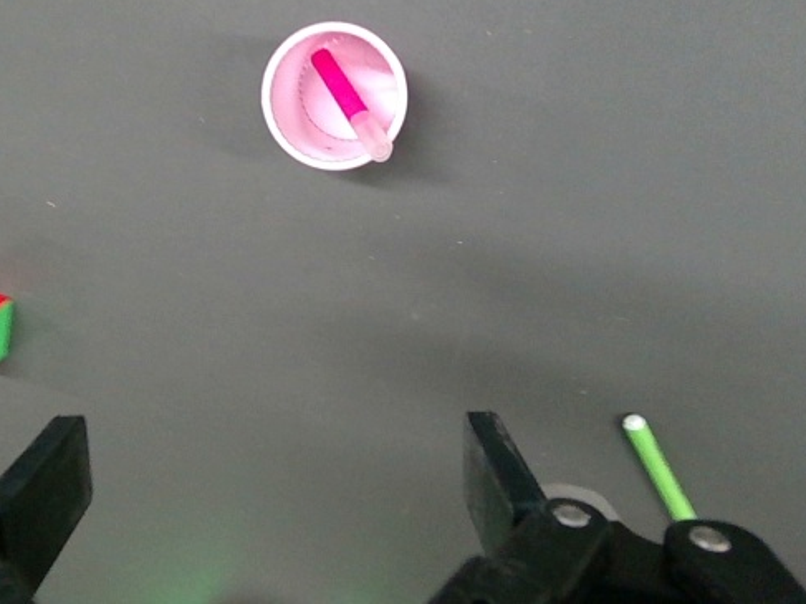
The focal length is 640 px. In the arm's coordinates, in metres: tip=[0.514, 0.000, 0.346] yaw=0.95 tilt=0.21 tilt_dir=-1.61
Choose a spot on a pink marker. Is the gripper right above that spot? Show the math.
Pink marker: pixel (374, 141)
Spot straight below the gripper: (385, 204)
Offset right in the image ~ 0.001 m
Offset up in the image ~ 0.056 m
Image right, in the arm's axes = (cos(yaw), sin(yaw)) = (cos(0.95), sin(0.95)) = (0.582, 0.813)
Image up, in the arm's axes = (-sin(yaw), cos(yaw)) = (-0.813, 0.582)
Move = offset right * image right + offset up * image up = 0.001 * (0.582, 0.813) + 0.056 * (-0.813, 0.582) = (-0.045, 0.033) m
New position = tip + move = (0.514, 0.000) + (-0.045, 0.033) = (0.469, 0.033) m
Length of the move = sqrt((-0.045)**2 + 0.033**2) = 0.056 m
Lined up (within 0.02 m)? 0.056 >= 0.02, so no
